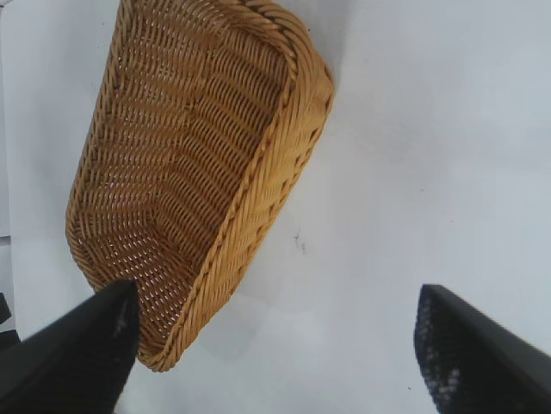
Seen from the camera, pixel <269, 102> lies at a depth of 14 in.
The image puts pixel <410, 316> at a depth of 12 in.
Checking pixel <260, 368> against pixel <447, 383>, the farther from the camera turns out to be pixel <260, 368>.
In this image, the depth of pixel <23, 107> is roughly 24 in.
Pixel <23, 107> and pixel <410, 316> are 23 in apart.
Pixel <515, 95> has a depth from the camera of 10 in.
